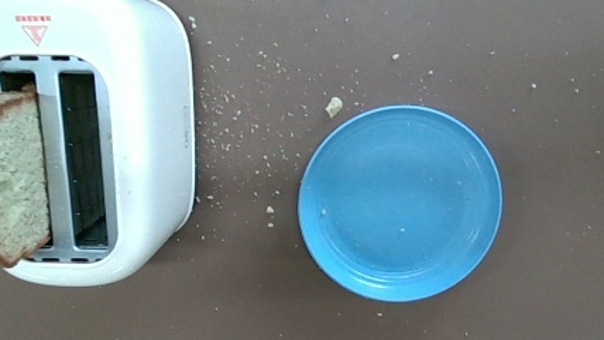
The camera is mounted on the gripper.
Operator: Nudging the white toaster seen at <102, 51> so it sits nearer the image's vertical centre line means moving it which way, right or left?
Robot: Right.
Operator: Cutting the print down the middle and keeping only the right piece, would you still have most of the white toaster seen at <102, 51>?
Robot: No.
